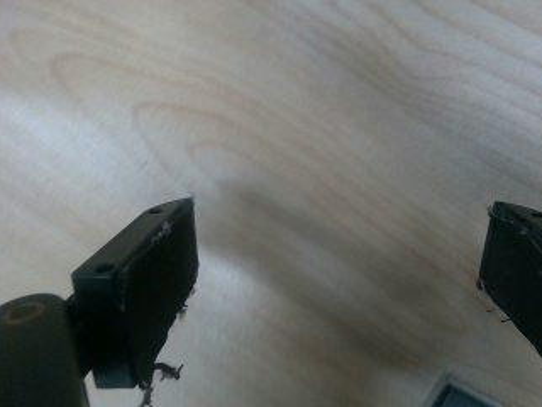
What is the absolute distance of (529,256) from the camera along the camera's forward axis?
0.073 m

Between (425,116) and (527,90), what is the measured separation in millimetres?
32

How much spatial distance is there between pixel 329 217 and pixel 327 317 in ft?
0.105

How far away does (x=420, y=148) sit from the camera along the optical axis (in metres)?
0.110

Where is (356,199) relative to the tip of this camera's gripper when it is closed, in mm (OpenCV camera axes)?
(8, -8, 2)

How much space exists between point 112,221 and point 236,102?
0.180ft

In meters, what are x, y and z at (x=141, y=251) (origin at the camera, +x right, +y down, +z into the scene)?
(-0.024, 0.009, 0.072)

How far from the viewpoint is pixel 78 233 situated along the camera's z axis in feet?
0.406

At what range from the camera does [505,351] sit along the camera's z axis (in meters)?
0.111

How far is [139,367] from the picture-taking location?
0.230 ft

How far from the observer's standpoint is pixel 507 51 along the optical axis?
106 mm

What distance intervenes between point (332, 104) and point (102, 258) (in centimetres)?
7.7

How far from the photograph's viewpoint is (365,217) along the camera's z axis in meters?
0.113

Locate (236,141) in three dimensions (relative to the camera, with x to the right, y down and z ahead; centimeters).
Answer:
(-1.1, -1.9, 11.6)

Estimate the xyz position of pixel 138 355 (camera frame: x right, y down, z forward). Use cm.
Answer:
(-2.4, 2.8, 7.0)

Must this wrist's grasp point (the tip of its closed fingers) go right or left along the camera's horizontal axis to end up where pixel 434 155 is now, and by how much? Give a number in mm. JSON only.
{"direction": "right", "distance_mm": 32}

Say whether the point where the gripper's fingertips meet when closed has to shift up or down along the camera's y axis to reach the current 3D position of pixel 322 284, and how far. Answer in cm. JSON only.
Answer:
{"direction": "down", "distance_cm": 1.9}

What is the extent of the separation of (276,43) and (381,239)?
6.9cm

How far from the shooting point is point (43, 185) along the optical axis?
124 millimetres

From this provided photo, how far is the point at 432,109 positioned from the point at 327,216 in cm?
4.6

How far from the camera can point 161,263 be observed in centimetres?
8.0

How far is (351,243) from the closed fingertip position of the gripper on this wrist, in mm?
10
